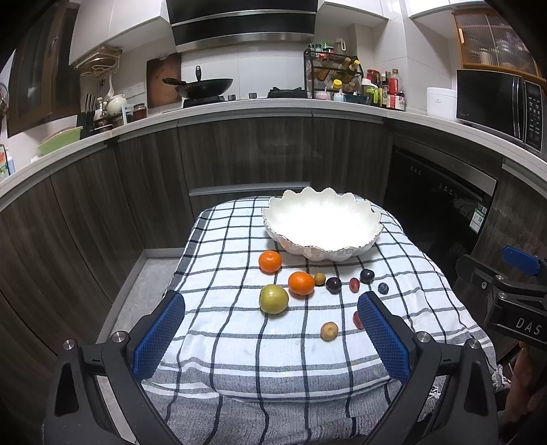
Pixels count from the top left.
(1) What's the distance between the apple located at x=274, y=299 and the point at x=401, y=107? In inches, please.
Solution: Roughly 43 inches in a straight line.
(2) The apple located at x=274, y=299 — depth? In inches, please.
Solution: The camera is 12 inches from the apple located at x=274, y=299.
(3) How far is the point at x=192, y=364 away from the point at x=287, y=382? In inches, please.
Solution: About 5 inches apart.
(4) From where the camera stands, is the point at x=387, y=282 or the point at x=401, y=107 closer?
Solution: It's the point at x=387, y=282.
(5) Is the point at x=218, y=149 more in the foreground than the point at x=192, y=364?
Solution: no
